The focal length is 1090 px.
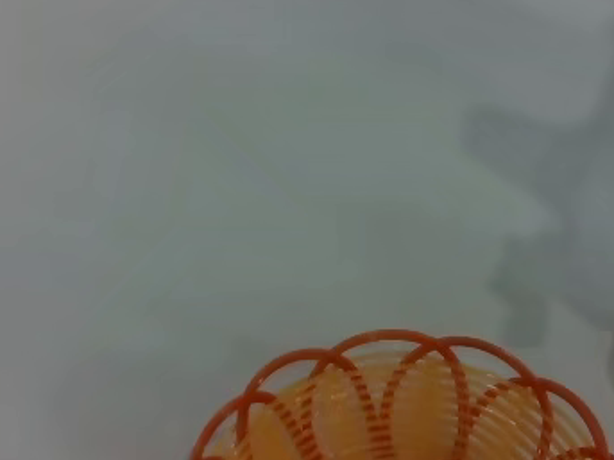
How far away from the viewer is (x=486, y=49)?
59.4 cm

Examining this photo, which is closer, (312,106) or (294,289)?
(294,289)

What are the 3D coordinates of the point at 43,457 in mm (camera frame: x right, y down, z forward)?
(-86, 75, 354)

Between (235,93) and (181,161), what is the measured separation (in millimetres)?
60

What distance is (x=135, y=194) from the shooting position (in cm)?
45.6

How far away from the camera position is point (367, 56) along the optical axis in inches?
22.33

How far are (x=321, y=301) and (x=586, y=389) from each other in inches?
4.29

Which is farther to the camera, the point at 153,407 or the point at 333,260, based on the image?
the point at 333,260

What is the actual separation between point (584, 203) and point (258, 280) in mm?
171

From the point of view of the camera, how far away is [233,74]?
1.746 ft

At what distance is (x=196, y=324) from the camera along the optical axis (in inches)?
16.13

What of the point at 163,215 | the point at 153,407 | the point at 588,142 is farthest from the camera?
the point at 588,142

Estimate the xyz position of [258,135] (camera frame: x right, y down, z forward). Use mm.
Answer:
(-22, -43, 502)

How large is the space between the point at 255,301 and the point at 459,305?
85 millimetres

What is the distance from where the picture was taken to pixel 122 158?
47.2 cm

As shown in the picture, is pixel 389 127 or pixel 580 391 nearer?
pixel 580 391

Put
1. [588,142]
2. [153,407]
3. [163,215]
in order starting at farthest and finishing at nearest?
[588,142] → [163,215] → [153,407]

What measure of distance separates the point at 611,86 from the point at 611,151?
5.8cm

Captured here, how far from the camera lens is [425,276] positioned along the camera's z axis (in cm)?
45.4

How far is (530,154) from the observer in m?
0.532

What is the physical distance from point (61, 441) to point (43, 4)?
10.32 inches

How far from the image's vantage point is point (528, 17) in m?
0.629

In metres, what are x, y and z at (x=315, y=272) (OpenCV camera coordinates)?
(0.004, 0.017, 0.443)
